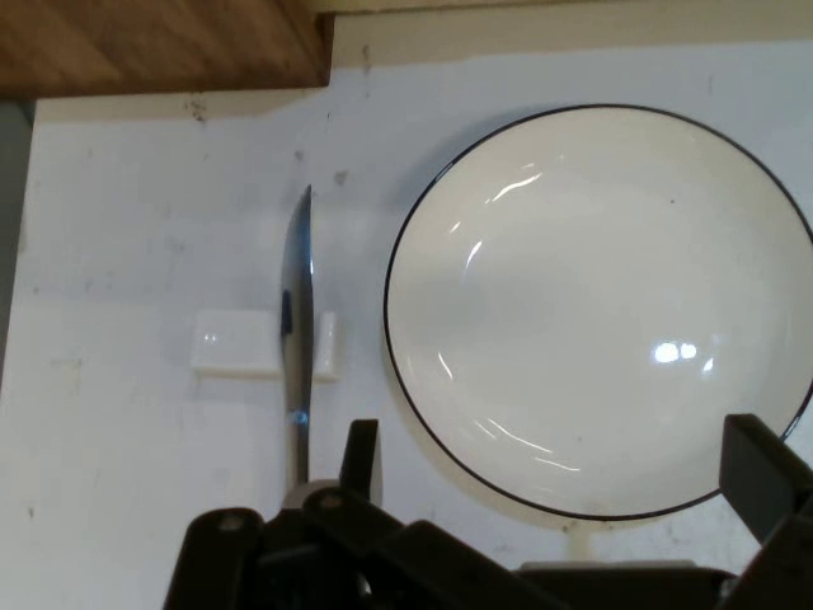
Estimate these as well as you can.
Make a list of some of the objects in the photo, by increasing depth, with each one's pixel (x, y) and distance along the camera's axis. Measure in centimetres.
1. white plate: [578, 305], 35.6 cm
2. silver knife: [297, 306], 37.4 cm

